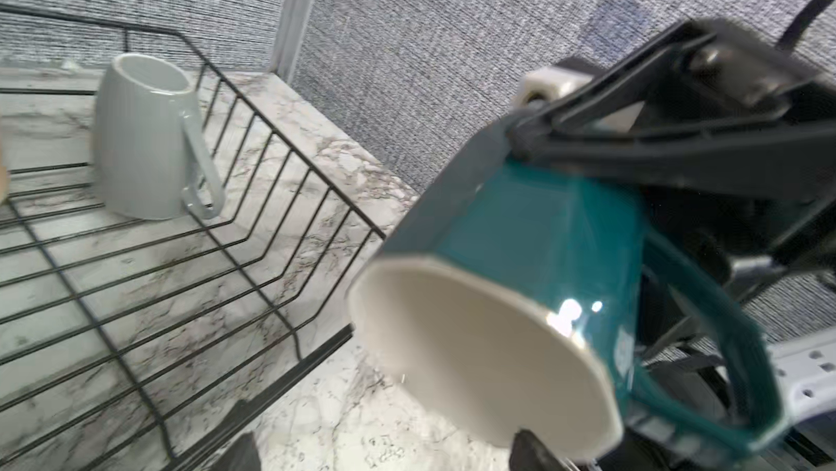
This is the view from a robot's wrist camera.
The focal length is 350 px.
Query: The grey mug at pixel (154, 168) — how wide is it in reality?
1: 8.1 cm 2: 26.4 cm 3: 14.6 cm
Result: 1
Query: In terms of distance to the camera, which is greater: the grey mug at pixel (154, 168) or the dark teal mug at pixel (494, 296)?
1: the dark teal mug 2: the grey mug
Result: 2
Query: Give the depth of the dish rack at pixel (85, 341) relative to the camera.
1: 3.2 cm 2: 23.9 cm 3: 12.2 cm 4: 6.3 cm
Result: 2
